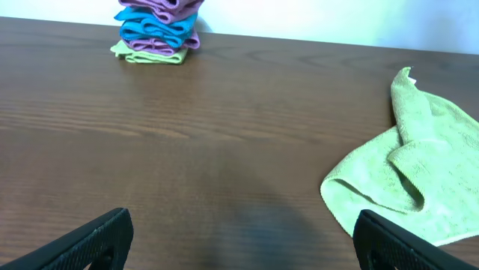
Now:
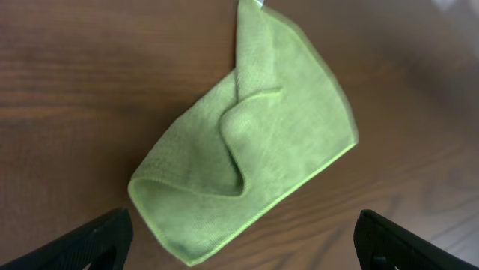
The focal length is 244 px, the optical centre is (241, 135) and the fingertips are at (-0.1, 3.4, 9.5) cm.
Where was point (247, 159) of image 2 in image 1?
[423, 182]
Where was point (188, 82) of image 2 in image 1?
[357, 130]
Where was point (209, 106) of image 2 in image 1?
[378, 145]
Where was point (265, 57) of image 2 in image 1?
[425, 116]
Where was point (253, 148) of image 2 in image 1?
[428, 176]
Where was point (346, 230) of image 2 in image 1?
out of view
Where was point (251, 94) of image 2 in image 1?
[416, 139]
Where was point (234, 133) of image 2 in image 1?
[406, 163]
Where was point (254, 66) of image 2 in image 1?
[416, 120]
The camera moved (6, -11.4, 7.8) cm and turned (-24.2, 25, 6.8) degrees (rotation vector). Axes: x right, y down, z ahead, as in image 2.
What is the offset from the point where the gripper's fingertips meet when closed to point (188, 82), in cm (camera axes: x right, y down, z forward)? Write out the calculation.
Same point in image 1: (357, 130)
Lens distortion: small
With the camera's turn undone = (357, 130) rotated by (24.2, -25, -6.8) degrees = (240, 16)
Disparity in y = 16 - 82 = -66 px
Pixels from centre = 16 - 135 = -119 px
Depth = (focal length · move down - pixels from centre · move ahead) / disparity = (244 · (-11.4) - (-119) · 7.8) / (-66) = (-2781.6 - (-928.2)) / (-66) = -1853.4 / (-66) = 28.1 cm
Right of the camera = (x - centre x) · depth / focal length = (188 - 241) · 28.1 / 244 = -6.1 cm
Down from the camera = (y - centre y) · depth / focal length = (82 - 135) · 28.1 / 244 = -6.1 cm
From the fingertips = (right, down, depth) - fingertips = (-6.1, -6.1, 28.1) - (-0.1, 3.4, 9.5) = (-6.0, -9.5, 18.6) cm
Would closing now pinch that exact spot? no
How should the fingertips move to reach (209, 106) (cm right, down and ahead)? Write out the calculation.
Same point in image 1: (378, 145)
Lens distortion: small
With the camera's turn undone = (378, 145) rotated by (24.2, -25, -6.8) degrees = (258, 32)
Disparity in y = 32 - 106 = -74 px
Pixels from centre = 32 - 135 = -103 px
Depth = (focal length · move down - pixels from centre · move ahead) / disparity = (244 · (-11.4) - (-103) · 7.8) / (-74) = (-2781.6 - (-803.4)) / (-74) = -1978.2 / (-74) = 26.7 cm
Right of the camera = (x - centre x) · depth / focal length = (209 - 241) · 26.7 / 244 = -3.5 cm
Down from the camera = (y - centre y) · depth / focal length = (106 - 135) · 26.7 / 244 = -3.2 cm
From the fingertips = (right, down, depth) - fingertips = (-3.5, -3.2, 26.7) - (-0.1, 3.4, 9.5) = (-3.4, -6.6, 17.2) cm
Would closing now pinch that exact spot? no
